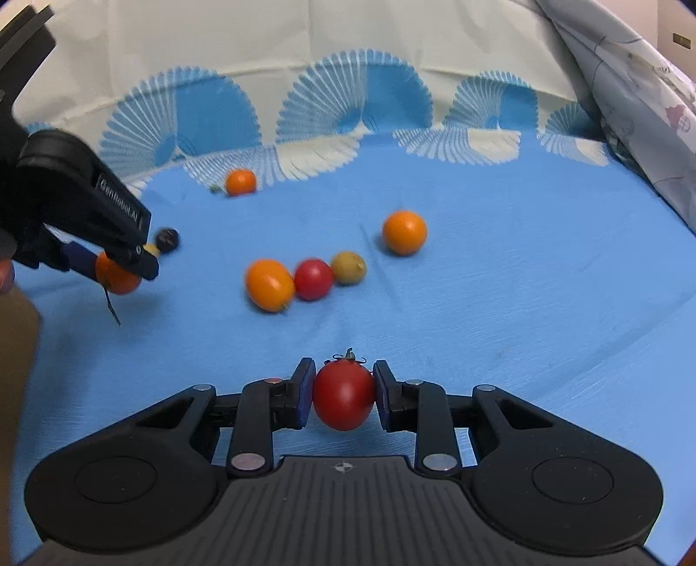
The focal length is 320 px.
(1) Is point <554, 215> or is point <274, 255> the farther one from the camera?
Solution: point <554, 215>
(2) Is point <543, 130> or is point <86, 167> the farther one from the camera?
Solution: point <543, 130>
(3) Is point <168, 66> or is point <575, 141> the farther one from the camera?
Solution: point <575, 141>
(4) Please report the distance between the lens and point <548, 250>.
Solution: approx. 28 centimeters
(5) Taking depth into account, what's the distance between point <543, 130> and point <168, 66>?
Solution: approx. 75 centimeters
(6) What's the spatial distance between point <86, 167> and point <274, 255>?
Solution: approx. 19 centimeters
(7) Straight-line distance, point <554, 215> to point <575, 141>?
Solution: approx. 39 centimeters
